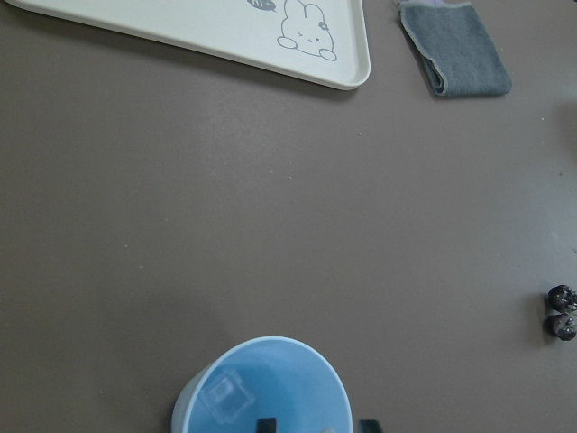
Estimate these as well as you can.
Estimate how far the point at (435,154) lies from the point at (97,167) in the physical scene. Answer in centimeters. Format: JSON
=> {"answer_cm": 30.0}
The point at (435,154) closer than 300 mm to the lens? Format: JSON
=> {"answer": false}
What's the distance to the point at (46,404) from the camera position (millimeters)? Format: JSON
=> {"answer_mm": 214}
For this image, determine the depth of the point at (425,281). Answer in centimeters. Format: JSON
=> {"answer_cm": 34.7}
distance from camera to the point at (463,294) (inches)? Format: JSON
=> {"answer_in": 14.2}
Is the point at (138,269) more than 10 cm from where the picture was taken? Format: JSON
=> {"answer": true}
